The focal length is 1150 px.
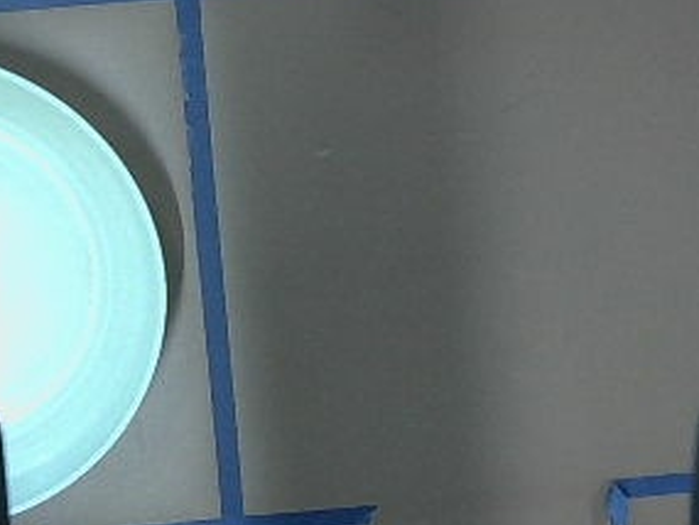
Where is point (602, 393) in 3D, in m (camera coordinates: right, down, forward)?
(0.108, 0.056, 0.511)

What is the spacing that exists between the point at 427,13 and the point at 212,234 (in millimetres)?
125

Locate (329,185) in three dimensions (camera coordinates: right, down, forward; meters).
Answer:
(-0.008, -0.032, 0.472)

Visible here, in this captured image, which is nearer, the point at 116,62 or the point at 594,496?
the point at 116,62

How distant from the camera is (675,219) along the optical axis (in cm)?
49.3

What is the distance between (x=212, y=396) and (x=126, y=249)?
78 mm

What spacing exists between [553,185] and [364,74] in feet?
0.302

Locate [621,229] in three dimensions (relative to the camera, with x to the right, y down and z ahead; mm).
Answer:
(113, -14, 491)

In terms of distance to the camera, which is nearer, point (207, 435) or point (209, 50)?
point (209, 50)

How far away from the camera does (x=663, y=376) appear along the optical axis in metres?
0.512

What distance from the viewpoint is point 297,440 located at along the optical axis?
1.648ft

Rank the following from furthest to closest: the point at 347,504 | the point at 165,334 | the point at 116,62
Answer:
the point at 347,504 → the point at 165,334 → the point at 116,62

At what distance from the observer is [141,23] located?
1.457ft

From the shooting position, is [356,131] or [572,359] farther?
[572,359]

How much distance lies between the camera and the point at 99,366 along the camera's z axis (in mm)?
473

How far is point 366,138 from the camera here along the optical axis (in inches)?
18.42

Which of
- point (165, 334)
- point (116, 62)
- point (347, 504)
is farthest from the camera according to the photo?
point (347, 504)

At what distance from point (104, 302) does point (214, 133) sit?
0.271 feet

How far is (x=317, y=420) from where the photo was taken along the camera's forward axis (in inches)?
19.71

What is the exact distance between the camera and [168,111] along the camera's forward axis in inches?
17.92

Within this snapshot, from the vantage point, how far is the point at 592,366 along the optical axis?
50.7 centimetres

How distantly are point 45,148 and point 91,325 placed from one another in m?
0.076

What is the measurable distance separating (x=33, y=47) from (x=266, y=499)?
0.714 ft
